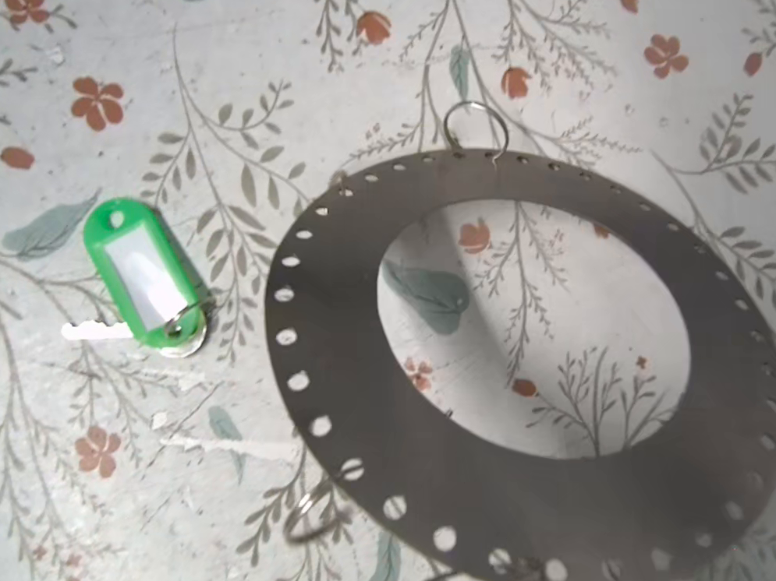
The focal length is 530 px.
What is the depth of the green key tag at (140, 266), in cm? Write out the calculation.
Physical size ≈ 5.2 cm
Edges: (108, 201), (184, 354)
Apparent size = √((184 − 108)² + (354 − 201)²) = 171 px
Distance from the camera = focal length × physical size ÷ apparent size = 530 × 5.2 ÷ 171 = 16.1 cm
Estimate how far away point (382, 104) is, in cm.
18.3
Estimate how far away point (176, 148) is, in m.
0.173
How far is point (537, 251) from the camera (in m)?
0.188
